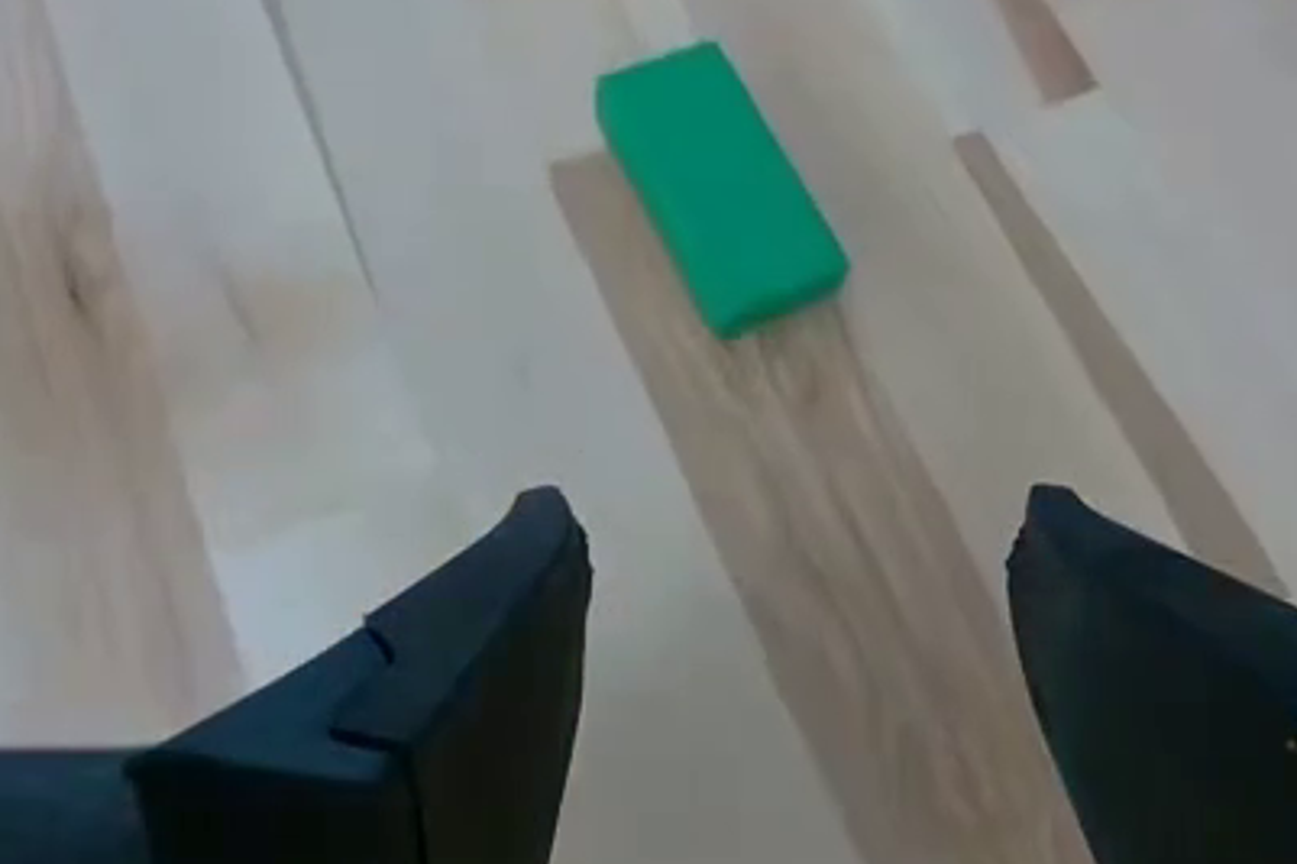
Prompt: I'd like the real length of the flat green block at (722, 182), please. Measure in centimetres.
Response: 6.4

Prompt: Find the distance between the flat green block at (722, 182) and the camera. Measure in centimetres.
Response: 21.6

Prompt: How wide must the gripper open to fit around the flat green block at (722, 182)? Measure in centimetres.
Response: 3.1

